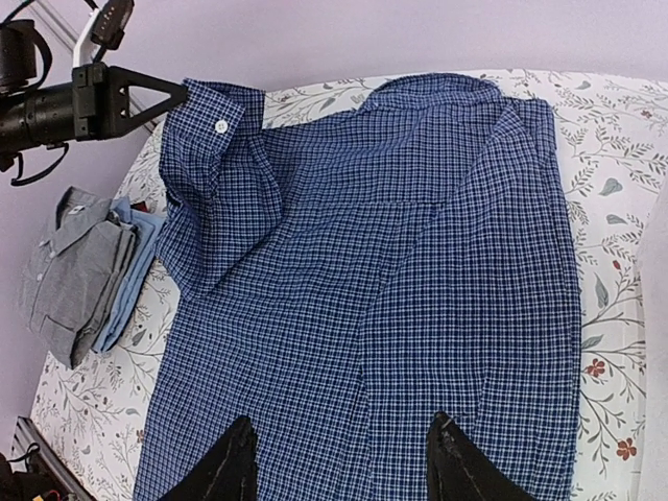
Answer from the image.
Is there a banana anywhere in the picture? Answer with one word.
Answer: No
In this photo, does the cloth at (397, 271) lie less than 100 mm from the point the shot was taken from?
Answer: No.
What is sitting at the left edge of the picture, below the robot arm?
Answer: It is a small stack of folded clothes, with a grey one on top.
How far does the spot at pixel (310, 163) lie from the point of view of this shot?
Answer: About 441 mm.
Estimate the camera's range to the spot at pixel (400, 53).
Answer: About 460 mm.
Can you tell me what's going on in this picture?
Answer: A black robot gripper at the upper left is holding part of a dark blue checked shirt spread out on a floral-patterned surface, with a pile of folded clothes beside it.
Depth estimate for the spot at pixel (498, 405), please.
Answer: About 241 mm.
